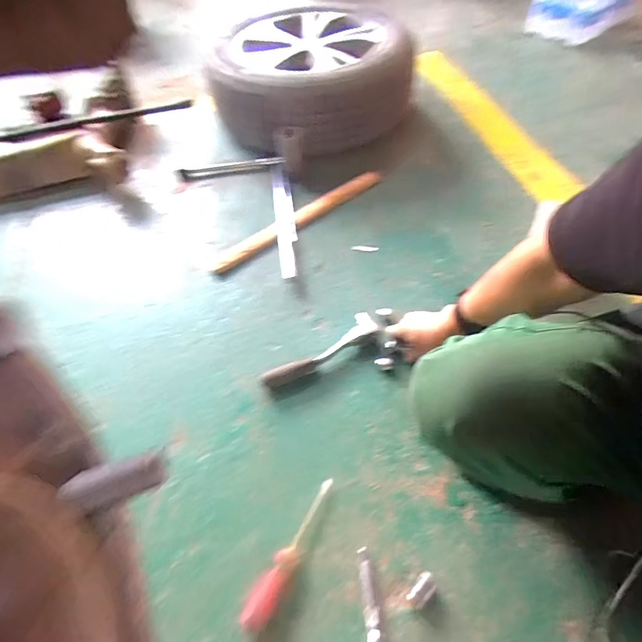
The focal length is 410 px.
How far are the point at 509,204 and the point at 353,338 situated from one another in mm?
563

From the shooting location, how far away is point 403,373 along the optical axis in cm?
74.2

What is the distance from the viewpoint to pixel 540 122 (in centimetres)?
123.4

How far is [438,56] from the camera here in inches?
57.58

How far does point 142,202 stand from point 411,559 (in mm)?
1024

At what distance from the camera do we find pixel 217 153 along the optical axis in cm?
127.5

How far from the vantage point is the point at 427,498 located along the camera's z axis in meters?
0.629

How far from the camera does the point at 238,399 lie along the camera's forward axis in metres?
0.755

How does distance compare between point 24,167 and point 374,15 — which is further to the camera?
point 374,15

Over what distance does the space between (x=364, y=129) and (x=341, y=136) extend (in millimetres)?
71

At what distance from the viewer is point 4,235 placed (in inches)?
39.39

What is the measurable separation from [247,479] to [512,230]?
0.779 m

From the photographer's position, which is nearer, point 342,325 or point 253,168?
point 342,325

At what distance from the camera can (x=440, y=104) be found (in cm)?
123.0

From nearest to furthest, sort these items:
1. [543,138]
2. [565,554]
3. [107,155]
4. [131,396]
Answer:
[565,554], [131,396], [107,155], [543,138]

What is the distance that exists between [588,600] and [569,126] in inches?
49.30

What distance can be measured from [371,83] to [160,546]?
1104mm

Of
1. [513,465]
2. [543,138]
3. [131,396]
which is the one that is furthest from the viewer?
[543,138]

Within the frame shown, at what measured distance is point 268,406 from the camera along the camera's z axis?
73.4 centimetres

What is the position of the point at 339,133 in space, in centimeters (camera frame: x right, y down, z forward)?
(5.0, -50.9, 109.6)

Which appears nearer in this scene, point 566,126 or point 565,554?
point 565,554

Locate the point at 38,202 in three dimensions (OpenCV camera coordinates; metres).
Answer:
(-0.726, -0.305, 1.045)

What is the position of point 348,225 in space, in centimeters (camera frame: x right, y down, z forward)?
(6.7, -22.9, 97.1)
